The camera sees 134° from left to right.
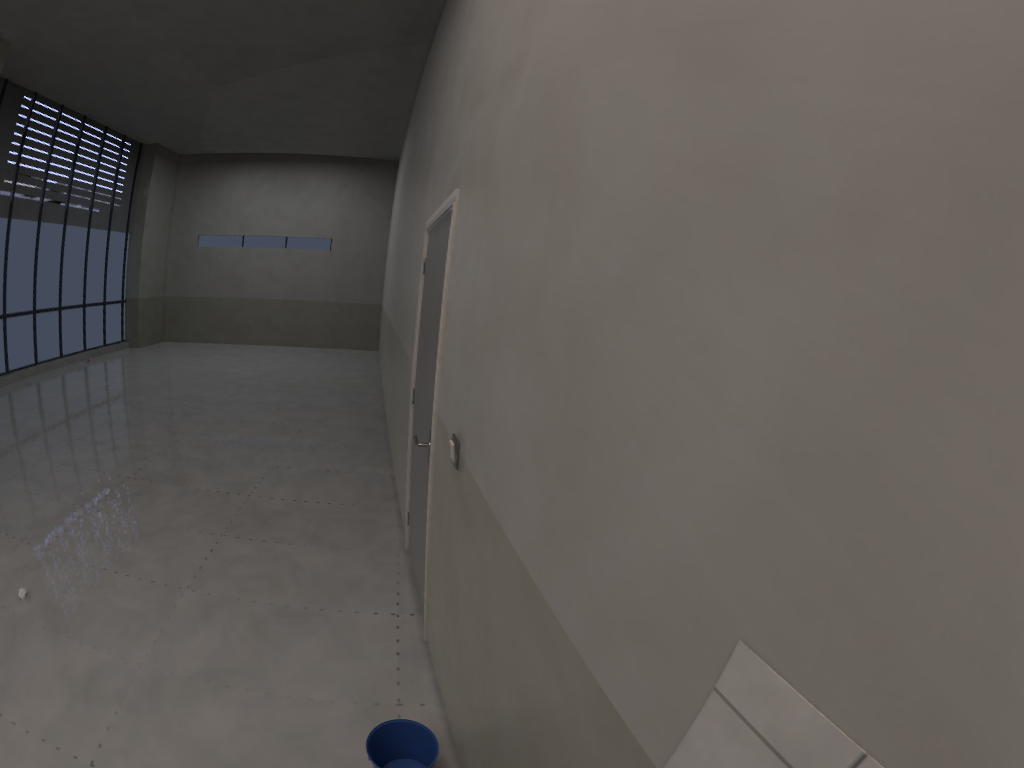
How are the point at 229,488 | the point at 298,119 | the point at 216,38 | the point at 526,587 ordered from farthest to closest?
the point at 298,119 > the point at 216,38 > the point at 229,488 > the point at 526,587

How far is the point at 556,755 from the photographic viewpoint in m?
0.548

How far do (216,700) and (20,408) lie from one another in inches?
227.95

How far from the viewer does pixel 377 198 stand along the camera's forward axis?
1007.9 cm

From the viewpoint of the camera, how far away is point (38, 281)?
4.408m

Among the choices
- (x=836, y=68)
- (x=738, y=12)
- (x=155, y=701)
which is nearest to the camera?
(x=836, y=68)

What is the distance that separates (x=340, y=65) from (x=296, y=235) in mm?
5627

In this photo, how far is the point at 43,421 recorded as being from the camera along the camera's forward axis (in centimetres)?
308.3

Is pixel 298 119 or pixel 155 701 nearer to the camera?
pixel 155 701

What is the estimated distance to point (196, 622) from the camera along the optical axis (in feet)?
5.185

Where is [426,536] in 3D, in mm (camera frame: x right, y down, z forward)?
(-368, 657, 1788)

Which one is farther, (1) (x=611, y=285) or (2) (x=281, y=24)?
(2) (x=281, y=24)

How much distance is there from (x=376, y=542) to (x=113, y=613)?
5.835ft

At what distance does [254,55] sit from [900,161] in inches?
284.78

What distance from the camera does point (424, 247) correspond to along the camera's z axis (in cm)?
232.4

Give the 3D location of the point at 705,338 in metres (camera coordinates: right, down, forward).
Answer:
(0.170, -0.040, 0.359)

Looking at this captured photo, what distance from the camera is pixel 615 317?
1.653ft

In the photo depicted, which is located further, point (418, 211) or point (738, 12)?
point (418, 211)

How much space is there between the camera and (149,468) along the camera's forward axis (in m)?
2.927

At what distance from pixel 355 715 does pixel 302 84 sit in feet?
26.030

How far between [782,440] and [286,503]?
3431 millimetres

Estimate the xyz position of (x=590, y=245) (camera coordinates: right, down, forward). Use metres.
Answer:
(0.106, -0.187, 0.565)

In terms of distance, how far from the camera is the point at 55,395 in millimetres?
3916
